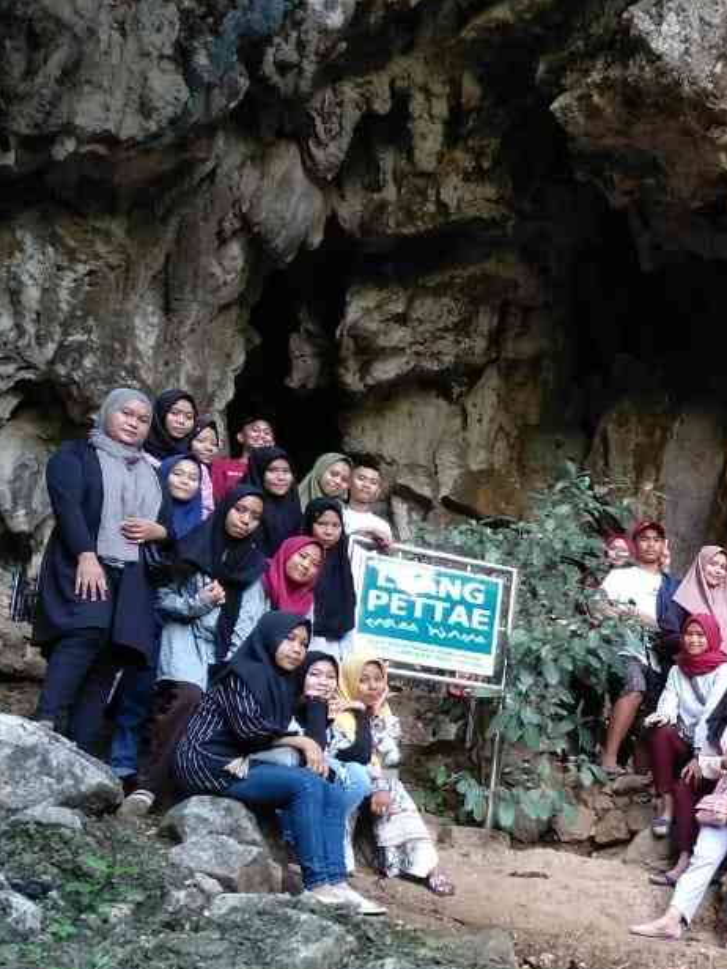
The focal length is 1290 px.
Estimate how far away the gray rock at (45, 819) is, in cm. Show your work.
Edge pixels: (16, 813), (84, 823)
True size ~ 23.5 cm
Apparent size = sqrt((84 - 16)**2 + (823 - 813)**2) = 69 px
Depth = focal length * true size / apparent size = 1290 * 23.5 / 69 = 439.3 cm
